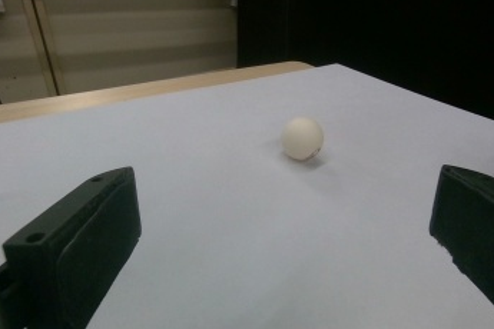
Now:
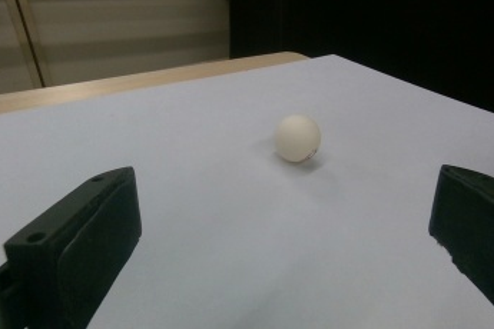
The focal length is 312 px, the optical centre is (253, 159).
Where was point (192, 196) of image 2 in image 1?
[208, 189]
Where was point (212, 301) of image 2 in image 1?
[228, 274]
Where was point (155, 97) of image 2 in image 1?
[171, 103]
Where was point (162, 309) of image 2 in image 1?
[185, 280]
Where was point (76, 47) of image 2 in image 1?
[90, 57]
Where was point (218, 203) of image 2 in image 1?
[231, 195]
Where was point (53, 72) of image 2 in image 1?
[68, 80]
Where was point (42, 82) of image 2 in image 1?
[56, 90]
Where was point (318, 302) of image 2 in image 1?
[320, 277]
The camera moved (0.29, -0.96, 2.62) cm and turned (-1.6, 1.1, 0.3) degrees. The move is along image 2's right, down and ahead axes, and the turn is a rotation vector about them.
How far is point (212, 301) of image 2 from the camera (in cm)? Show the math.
Same point in image 1: (228, 274)
Lens distortion: small
Corrected for the turn = (228, 274) rotated by (1.6, -1.1, -0.3) degrees = (223, 265)
Shift in y = 265 − 301 = -36 px
Pixels from centre = 265 − 159 = 106 px
Depth = (focal length × move down − pixels from centre × move ahead) / shift = (312 × (-0.96) − 106 × 2.62) / (-36) = (-299.52 − 277.72) / (-36) = -577.24 / (-36) = 16.0 cm
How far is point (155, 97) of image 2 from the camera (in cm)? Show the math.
Same point in image 1: (171, 103)
Lens distortion: small
Corrected for the turn = (171, 103) rotated by (1.6, -1.1, -0.3) degrees = (164, 94)
Shift in x = 164 − 155 = 9 px, too small to triangulate
Estimated depth ≈ 34.2 cm
